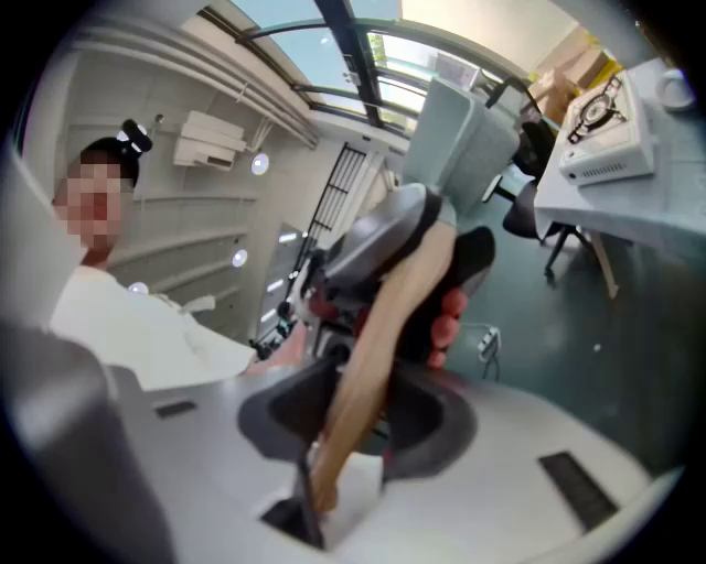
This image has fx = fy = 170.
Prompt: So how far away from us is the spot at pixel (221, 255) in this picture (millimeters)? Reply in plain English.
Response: The depth of the spot at pixel (221, 255) is 5255 millimeters.

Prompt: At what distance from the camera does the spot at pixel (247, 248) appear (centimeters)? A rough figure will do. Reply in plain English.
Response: From where the picture was taken, the spot at pixel (247, 248) is about 635 centimeters away.

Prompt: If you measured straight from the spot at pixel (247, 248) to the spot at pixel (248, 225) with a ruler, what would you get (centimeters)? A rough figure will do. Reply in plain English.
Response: The 3D distance between the spot at pixel (247, 248) and the spot at pixel (248, 225) comes to 101 centimeters.

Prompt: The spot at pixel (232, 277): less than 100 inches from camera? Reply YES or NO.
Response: NO

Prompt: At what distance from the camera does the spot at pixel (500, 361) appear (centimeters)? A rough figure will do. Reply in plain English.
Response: Looking through the camera, the spot at pixel (500, 361) is about 82 centimeters away.

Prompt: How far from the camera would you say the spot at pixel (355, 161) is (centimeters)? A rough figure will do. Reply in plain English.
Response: From the viewpoint of this photo, the spot at pixel (355, 161) is 458 centimeters away.

